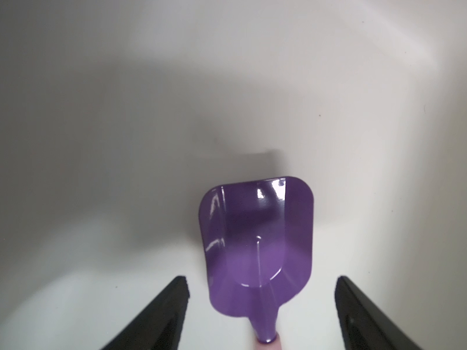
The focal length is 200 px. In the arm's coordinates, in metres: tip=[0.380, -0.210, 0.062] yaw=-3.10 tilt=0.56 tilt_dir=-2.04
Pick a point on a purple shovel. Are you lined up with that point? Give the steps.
Purple shovel: pixel (255, 216)
Where the gripper would land: (245, 257)
Error right in the picture ≈ 0.006 m
Error up in the picture ≈ 0.025 m
Picture right, in the arm's axes = (cos(yaw), sin(yaw)) = (cos(-3.10), sin(-3.10)) = (-0.999, -0.042)
Picture up, in the arm's axes = (-sin(yaw), cos(yaw)) = (0.042, -0.999)
Move = error right * picture right + error up * picture up = 0.006 * (-0.999, -0.042) + 0.025 * (0.042, -0.999) = (-0.005, -0.025) m
Target = tip + move = (0.380, -0.210) + (-0.005, -0.025) = (0.375, -0.235) m
Distance to move = sqrt((-0.005)^2 + (-0.025)^2) = 0.025 m
Lined up (within 0.02 m)? 0.025 >= 0.02, so no
